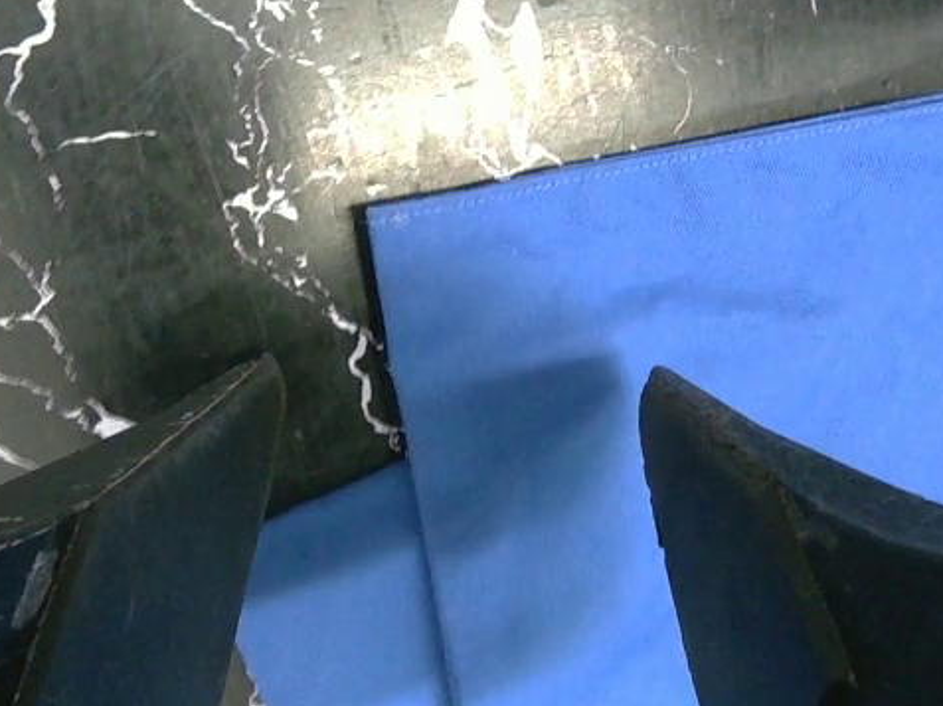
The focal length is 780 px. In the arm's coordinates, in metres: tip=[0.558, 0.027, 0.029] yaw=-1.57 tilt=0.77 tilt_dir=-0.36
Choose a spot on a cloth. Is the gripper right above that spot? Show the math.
Cloth: pixel (880, 279)
Spot straight below the gripper: (453, 381)
Offset right in the image ≈ 0.100 m
Offset up in the image ≈ 0.016 m
Image right, in the arm's axes = (cos(yaw), sin(yaw)) = (cos(-1.57), sin(-1.57)) = (0.001, -1.000)
Image up, in the arm's axes = (-sin(yaw), cos(yaw)) = (1.000, 0.001)
Move = offset right · image right + offset up · image up = 0.100 · (0.001, -1.000) + 0.016 · (1.000, 0.001) = (0.016, -0.100) m
Goal = tip + move = (0.558, 0.027) + (0.016, -0.100) = (0.574, -0.073) m
Length of the move = √(0.016² + (-0.100)²) = 0.101 m
Lined up (within 0.02 m)? 0.101 ≥ 0.02, so no
